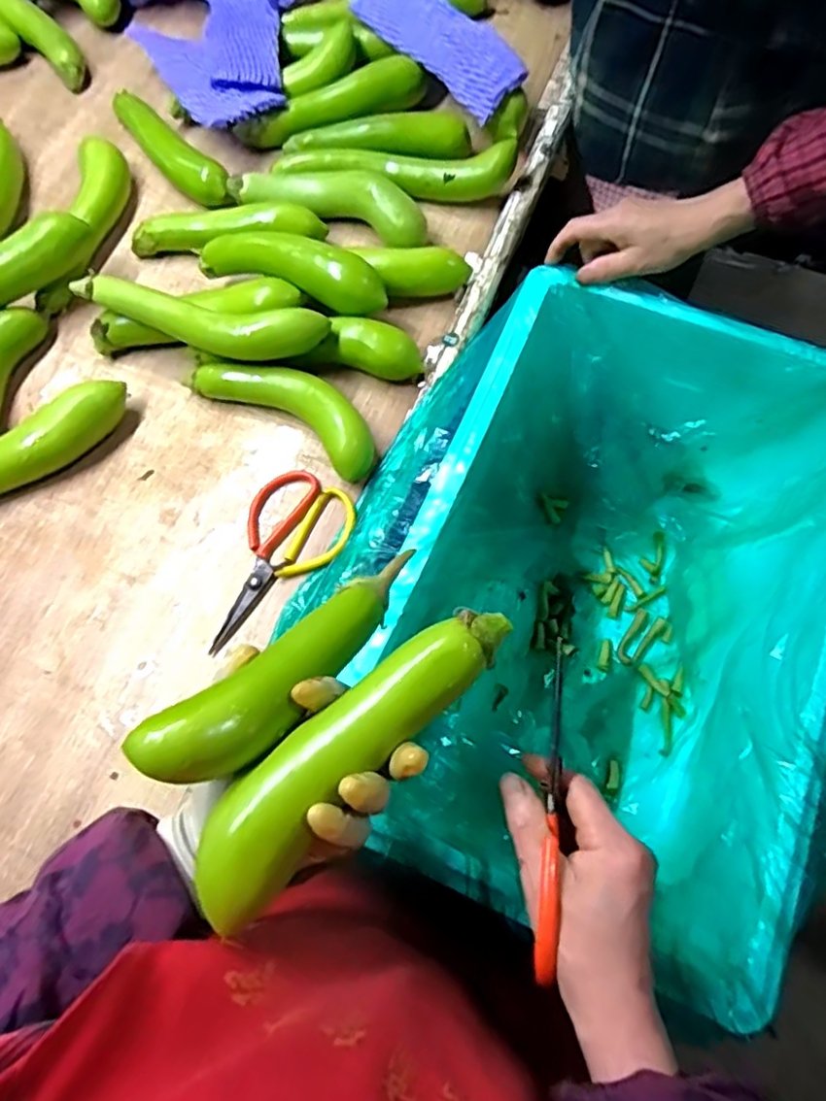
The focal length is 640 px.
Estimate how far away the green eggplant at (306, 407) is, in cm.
60.1
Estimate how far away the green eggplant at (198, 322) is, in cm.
59.1
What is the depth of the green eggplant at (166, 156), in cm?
71.9
